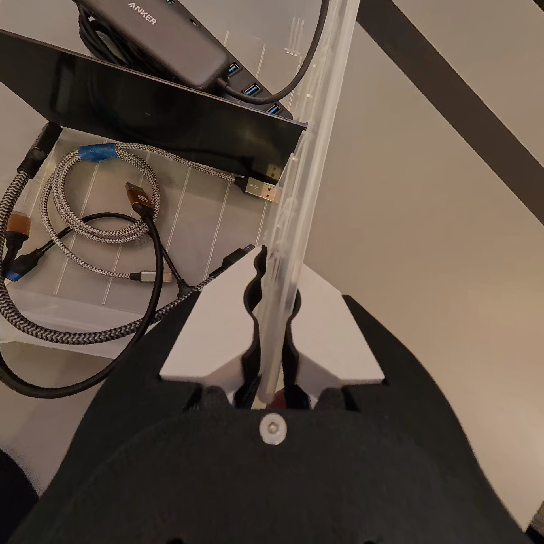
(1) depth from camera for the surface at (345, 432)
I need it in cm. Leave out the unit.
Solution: 4.9
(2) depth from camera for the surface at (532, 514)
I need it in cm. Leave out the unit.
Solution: 20.5
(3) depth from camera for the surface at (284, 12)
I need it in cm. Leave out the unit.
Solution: 21.6
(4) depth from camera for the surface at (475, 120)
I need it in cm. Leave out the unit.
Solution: 23.3
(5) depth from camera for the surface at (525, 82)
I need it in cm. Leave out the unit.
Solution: 24.4
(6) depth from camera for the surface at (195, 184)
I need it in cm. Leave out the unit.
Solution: 19.2
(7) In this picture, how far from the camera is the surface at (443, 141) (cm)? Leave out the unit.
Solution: 22.6
